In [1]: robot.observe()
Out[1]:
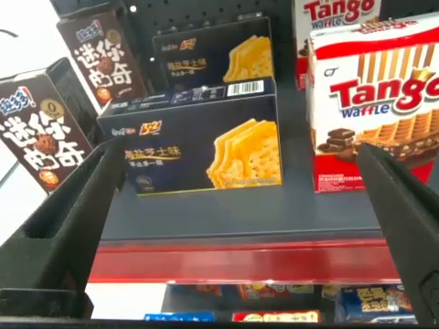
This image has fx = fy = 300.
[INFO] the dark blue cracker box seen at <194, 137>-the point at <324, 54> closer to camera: the point at <324, 54>
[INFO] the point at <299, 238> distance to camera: 26 cm
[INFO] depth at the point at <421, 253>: 8 cm
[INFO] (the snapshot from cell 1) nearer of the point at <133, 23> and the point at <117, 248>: the point at <117, 248>
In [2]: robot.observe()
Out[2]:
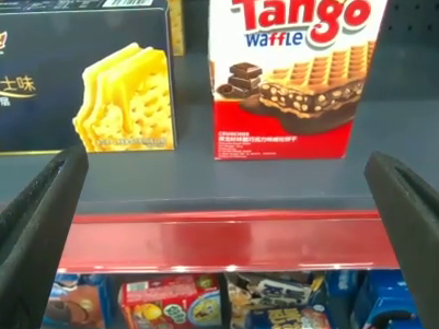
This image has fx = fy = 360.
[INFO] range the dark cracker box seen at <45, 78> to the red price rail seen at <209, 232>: 15 cm
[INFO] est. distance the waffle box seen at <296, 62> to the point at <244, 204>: 9 cm
